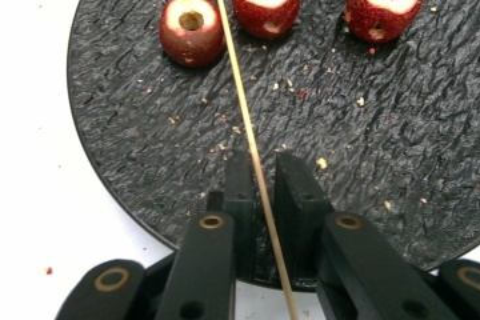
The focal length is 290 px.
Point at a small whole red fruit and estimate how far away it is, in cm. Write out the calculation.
Location: (191, 30)
Endpoints: (159, 33), (223, 33)
Size in the image = 223 − 159 = 64 px
Actual size ≈ 2.8 cm
Distance = focal length × actual size ÷ size in the image = 290 × 2.8 ÷ 64 = 12.7 cm
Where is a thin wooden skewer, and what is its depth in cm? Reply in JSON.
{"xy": [286, 283], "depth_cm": 8.3}
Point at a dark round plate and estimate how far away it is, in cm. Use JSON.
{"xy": [416, 148], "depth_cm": 11.9}
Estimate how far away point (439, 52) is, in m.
0.130
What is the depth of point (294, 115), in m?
0.129
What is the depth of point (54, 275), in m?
0.128
